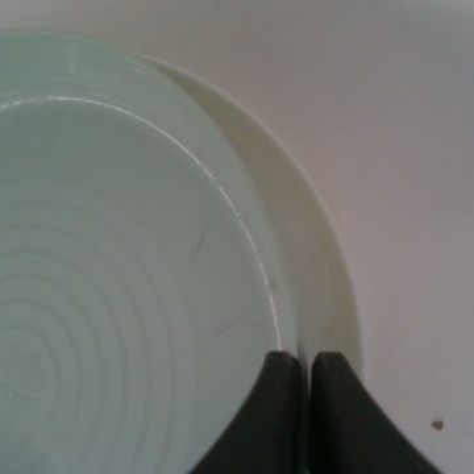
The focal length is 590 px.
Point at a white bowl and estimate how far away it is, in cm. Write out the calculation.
Position in the image: (315, 263)
Edge pixels: (209, 85), (361, 372)
Size in pixels = sqrt((361 - 209)**2 + (372 - 85)**2) = 325 px
Real size ~ 10.2 cm
Depth = focal length * real size / size in pixels = 590 * 10.2 / 325 = 18.5 cm
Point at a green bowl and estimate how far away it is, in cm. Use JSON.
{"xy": [49, 250], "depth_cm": 19.5}
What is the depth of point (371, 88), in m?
0.181
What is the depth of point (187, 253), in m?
0.188
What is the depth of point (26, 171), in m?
0.200
